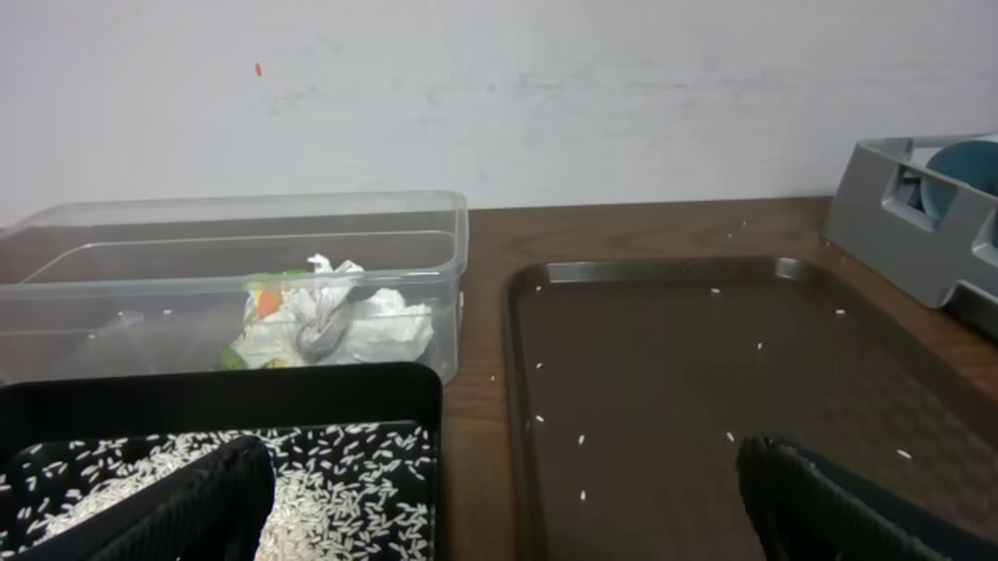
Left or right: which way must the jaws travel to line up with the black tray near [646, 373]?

right

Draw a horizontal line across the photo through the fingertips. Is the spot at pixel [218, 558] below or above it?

below

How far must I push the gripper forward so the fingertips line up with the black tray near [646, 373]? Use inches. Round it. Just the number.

9

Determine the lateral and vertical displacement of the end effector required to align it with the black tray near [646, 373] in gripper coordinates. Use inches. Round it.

right: 4; down: 6

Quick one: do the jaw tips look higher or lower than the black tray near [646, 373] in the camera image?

lower

